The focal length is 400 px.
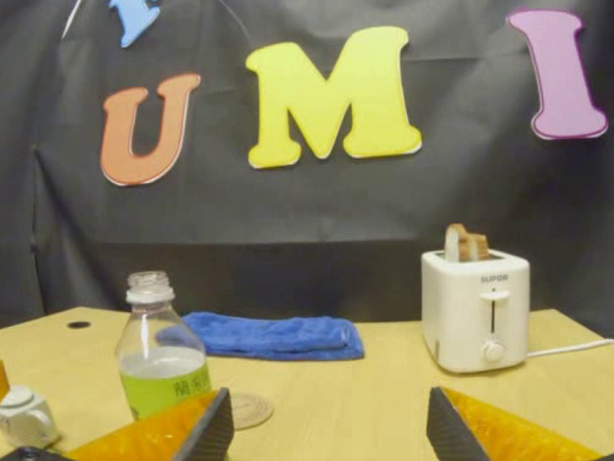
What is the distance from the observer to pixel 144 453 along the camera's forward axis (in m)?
0.089

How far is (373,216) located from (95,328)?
661 millimetres

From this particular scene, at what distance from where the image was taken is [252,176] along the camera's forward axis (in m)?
0.827

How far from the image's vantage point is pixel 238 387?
493 mm

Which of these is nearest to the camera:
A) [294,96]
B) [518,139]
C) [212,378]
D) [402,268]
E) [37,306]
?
[212,378]

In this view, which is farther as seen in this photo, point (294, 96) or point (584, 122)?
point (294, 96)

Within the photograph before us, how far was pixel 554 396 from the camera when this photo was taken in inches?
13.71

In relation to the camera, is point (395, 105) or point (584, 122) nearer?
point (584, 122)

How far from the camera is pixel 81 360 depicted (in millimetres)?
549

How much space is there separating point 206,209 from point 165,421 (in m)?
0.786

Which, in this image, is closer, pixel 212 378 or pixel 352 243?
pixel 212 378

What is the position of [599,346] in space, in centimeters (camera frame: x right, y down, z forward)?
(44.6, 20.9, 45.0)

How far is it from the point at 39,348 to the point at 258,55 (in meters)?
0.861

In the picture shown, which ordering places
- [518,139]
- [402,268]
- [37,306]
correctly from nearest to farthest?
1. [518,139]
2. [402,268]
3. [37,306]

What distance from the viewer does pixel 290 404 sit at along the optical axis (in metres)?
0.438

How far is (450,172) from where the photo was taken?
0.665 m

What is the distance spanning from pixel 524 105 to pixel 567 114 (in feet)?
0.269

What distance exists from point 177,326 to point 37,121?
1369mm

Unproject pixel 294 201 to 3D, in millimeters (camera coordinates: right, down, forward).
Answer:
(-26, -66, 788)

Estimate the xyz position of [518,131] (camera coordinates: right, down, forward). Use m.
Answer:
(0.372, -0.200, 0.597)

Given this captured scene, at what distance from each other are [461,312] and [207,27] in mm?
1004

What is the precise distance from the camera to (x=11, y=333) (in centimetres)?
66.0

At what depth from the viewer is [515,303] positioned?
426 mm
